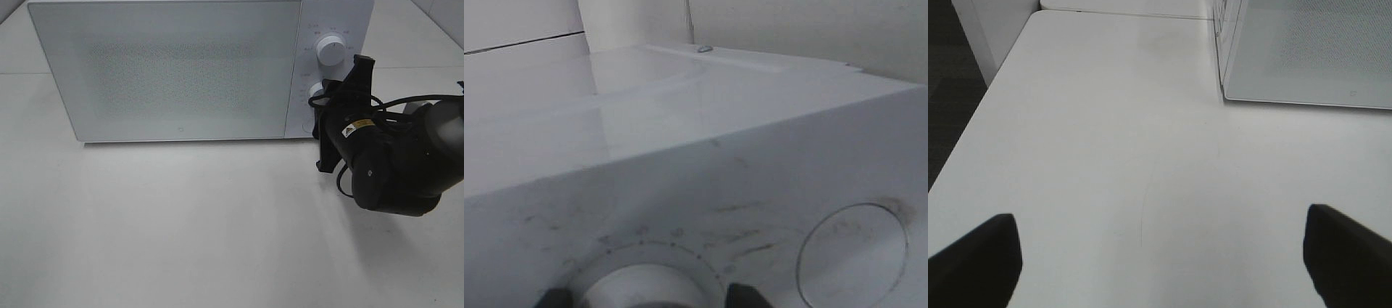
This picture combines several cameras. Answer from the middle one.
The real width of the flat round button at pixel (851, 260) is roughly 3.6 centimeters.
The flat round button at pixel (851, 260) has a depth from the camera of 14.7 centimeters.
